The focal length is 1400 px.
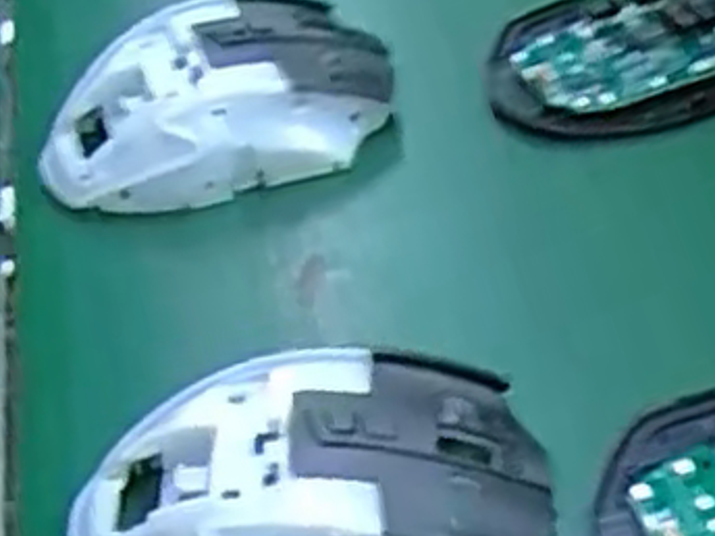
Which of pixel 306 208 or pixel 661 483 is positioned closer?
pixel 661 483

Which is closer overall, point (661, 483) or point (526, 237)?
point (661, 483)

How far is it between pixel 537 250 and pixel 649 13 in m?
0.098

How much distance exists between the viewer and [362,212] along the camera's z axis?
44.2 cm

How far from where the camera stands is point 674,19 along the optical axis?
48.1 cm

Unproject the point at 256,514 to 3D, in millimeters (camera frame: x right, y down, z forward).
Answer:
(-23, 57, 322)

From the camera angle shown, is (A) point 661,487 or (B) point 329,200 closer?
(A) point 661,487

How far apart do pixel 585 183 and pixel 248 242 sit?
0.366 ft

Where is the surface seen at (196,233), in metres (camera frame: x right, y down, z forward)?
(-0.050, -0.011, 0.436)

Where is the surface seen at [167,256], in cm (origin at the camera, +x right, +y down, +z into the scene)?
(-6.0, -0.4, 43.8)

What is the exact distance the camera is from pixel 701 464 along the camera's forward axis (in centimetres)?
35.0

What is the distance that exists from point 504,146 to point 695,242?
6.8cm

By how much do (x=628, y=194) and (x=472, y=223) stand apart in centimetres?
5.3

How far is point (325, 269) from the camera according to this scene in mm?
419

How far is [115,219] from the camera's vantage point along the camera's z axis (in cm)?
44.0

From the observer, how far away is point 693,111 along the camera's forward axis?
0.461 metres

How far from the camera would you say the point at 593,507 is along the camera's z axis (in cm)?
34.4

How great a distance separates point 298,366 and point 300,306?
7.1 cm

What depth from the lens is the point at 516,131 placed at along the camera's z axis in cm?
45.5

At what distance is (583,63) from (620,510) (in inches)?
7.03

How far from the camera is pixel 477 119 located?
463 millimetres
